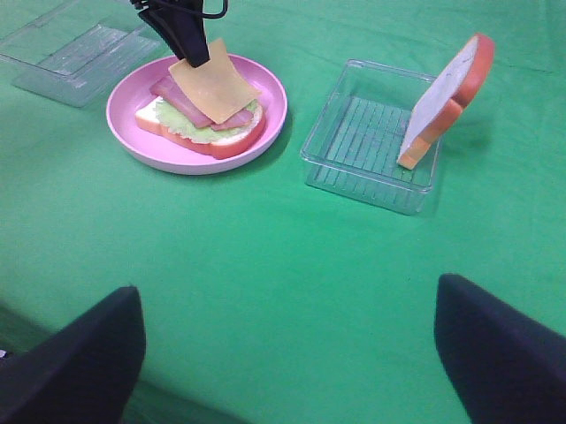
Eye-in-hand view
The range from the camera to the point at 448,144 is 52.8 cm.
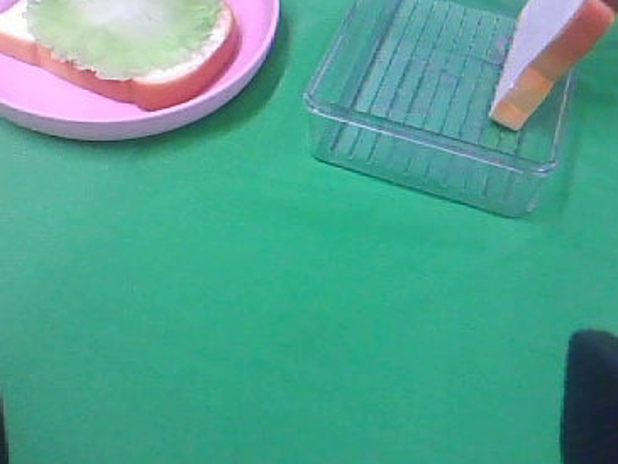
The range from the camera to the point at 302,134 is 48.9 cm.
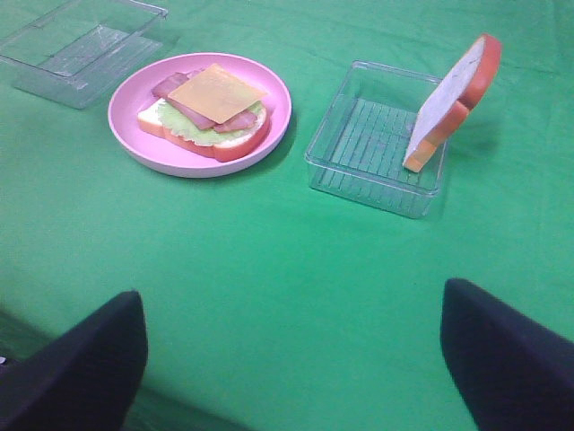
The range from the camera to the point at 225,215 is 44.9 cm.
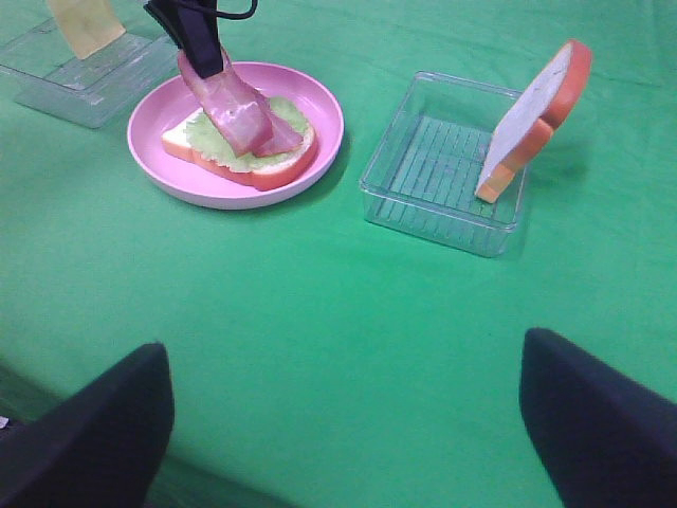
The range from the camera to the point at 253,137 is 48.5 cm.
